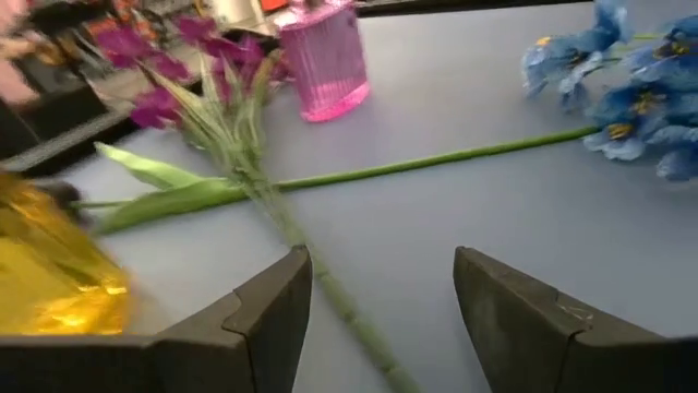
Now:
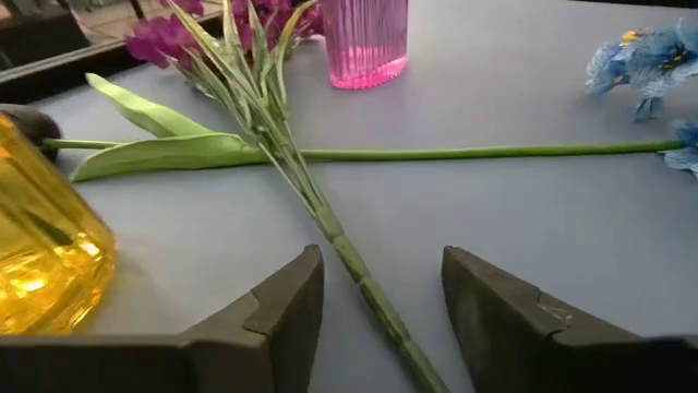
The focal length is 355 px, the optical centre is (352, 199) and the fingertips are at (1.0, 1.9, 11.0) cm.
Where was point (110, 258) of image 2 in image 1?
[126, 292]
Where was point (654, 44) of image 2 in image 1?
[556, 48]
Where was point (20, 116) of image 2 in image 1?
[48, 188]
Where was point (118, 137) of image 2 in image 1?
[128, 194]
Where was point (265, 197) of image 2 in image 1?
[250, 227]
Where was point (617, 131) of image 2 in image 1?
[552, 123]
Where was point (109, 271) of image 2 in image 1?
[126, 302]
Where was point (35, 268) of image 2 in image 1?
[68, 306]
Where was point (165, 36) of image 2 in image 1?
[159, 103]
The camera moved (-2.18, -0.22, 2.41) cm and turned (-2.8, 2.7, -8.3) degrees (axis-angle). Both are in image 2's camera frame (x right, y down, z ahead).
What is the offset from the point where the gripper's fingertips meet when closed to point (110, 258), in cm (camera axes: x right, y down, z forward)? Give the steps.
In image 1: (126, 292)
Lens distortion: small
Without the rotation = (126, 292) rotated by (2.8, -2.7, 8.3) degrees = (94, 241)
Parallax in y = 241 - 258 = -17 px
Pixels from centre = 241 - 199 = 42 px
Depth = (focal length * move down - pixels from centre * move ahead) / parallax = (355 * (-0.22) - 42 * 2.41) / (-17) = (-78.1 - 101.22) / (-17) = -179.32 / (-17) = 10.5 cm
Right of the camera = (x - centre x) * depth / focal length = (110 - 352) * 10.5 / 355 = -7.2 cm
Down from the camera = (y - centre y) * depth / focal length = (258 - 199) * 10.5 / 355 = 1.7 cm
From the fingertips = (right, down, depth) - fingertips = (-7.2, 1.7, 10.5) - (1.0, 1.9, 11.0) = (-8.2, -0.2, -0.5) cm
Between the fingers? no
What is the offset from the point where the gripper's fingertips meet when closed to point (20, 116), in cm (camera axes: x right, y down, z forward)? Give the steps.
In image 1: (48, 188)
Lens distortion: small
Without the rotation = (48, 188) rotated by (2.8, -2.7, 8.3) degrees = (22, 123)
Parallax in y = 123 - 116 = 7 px, too small to triangulate
Depth ≈ 16.7 cm
Right of the camera ≈ -15.8 cm
Down from the camera ≈ -4.0 cm
From the fingertips = (right, down, depth) - fingertips = (-15.8, -4.0, 16.7) - (1.0, 1.9, 11.0) = (-16.8, -5.9, 5.7) cm
Between the fingers? no
